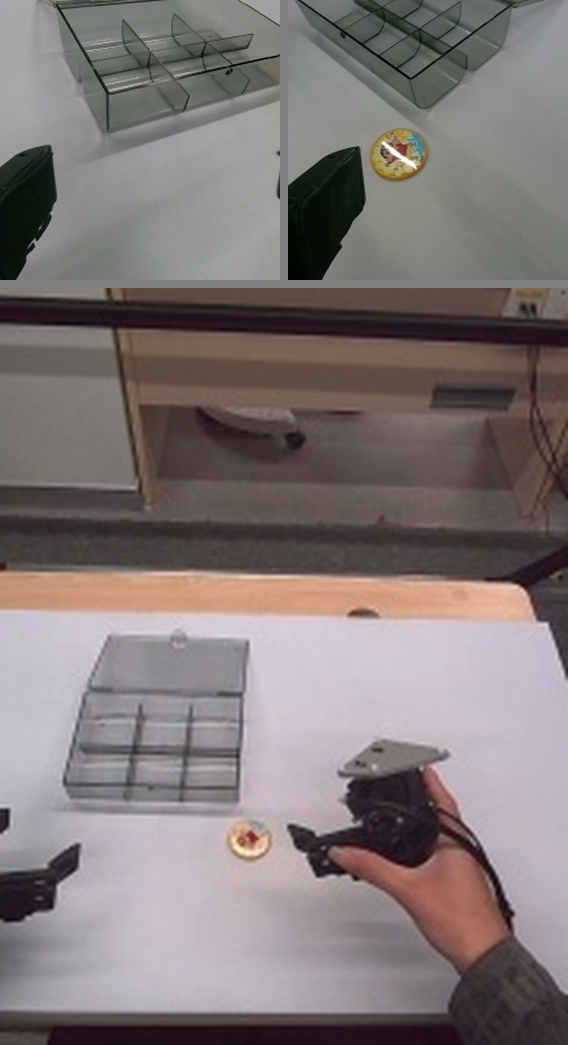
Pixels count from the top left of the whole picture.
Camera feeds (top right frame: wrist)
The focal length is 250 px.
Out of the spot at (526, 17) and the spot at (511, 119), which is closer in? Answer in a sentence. That would be the spot at (511, 119).
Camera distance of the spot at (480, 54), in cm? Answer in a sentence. I'd estimate 22.8 cm.
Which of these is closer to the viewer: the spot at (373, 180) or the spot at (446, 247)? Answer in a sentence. That's the spot at (446, 247).
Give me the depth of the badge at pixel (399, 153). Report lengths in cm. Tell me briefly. Roughly 19.7 cm from the viewpoint.
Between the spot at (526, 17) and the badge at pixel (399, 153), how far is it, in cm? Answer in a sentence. They're about 21.4 cm apart.
